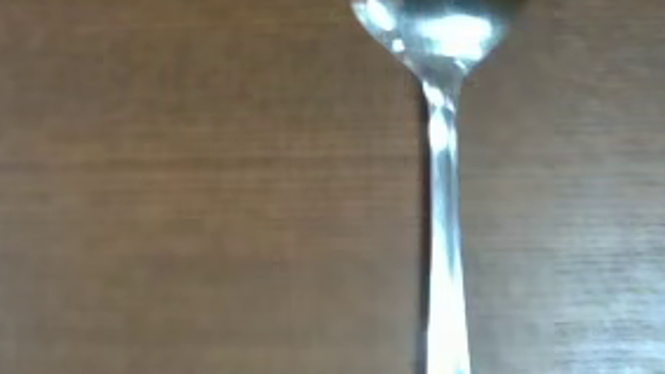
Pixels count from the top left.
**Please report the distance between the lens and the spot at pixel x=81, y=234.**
7.6in

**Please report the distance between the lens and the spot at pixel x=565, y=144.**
6.7in

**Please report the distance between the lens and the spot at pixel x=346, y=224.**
7.2in

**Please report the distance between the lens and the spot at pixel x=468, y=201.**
7.0in

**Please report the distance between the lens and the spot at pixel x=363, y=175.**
7.0in

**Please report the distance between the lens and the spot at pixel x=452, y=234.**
7.1in

